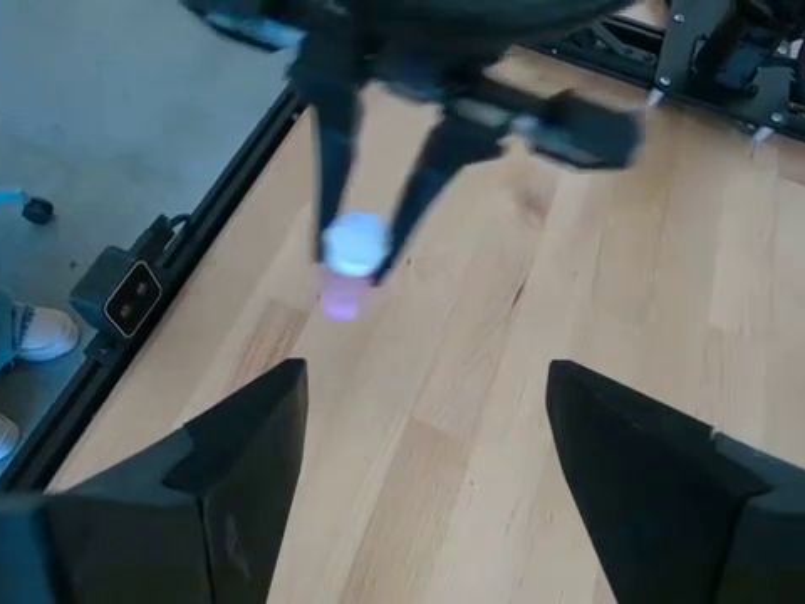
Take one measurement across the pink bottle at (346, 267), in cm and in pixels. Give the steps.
True size ≈ 2.2 cm
Opposite edges: (326, 267), (378, 267)
Size in pixels = 378 − 326 = 52 px
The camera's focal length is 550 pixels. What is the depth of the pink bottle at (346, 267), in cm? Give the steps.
Distance = focal length × true size ÷ size in pixels = 550 × 2.2 ÷ 52 = 23.3 cm
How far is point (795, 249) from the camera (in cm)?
46.7
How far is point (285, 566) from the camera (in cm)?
32.3
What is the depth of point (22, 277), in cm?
127.3
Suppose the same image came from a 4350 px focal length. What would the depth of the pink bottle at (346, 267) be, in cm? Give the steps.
Distance = focal length × true size ÷ size in pixels = 4350 × 2.2 ÷ 52 = 184.0 cm
